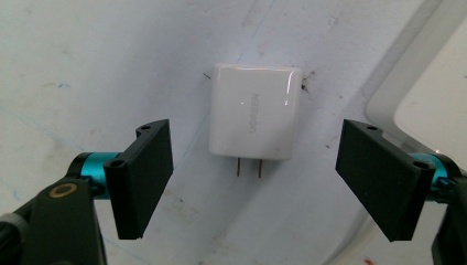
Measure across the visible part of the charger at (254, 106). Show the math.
Real span ≈ 4.7 cm
Edge pixels: (252, 158), (257, 66)
Span in the image = √((257 − 252)² + (158 − 66)²) = 92 px
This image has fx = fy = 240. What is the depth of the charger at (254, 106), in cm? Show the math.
Depth = focal length × real span / span in the image = 240 × 4.7 / 92 = 12.3 cm
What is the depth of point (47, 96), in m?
0.156
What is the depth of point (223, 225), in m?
0.167
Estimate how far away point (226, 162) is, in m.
0.157
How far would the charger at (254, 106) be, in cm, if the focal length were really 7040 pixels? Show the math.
Depth = focal length × real span / span in the image = 7040 × 4.7 / 92 = 359.7 cm
